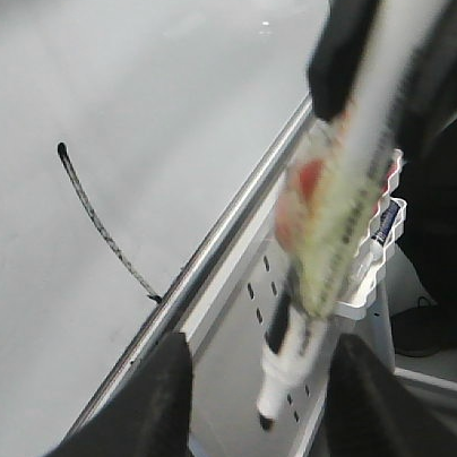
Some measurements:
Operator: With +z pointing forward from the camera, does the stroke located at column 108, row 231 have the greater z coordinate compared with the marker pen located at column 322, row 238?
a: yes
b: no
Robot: a
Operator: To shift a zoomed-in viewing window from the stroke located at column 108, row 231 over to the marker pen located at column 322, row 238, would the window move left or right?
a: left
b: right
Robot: b
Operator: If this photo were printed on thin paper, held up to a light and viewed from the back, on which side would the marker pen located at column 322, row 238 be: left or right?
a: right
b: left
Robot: b
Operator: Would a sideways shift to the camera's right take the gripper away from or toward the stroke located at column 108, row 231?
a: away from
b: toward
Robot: a
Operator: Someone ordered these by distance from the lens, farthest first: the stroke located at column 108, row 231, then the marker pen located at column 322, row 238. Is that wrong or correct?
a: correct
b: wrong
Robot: a
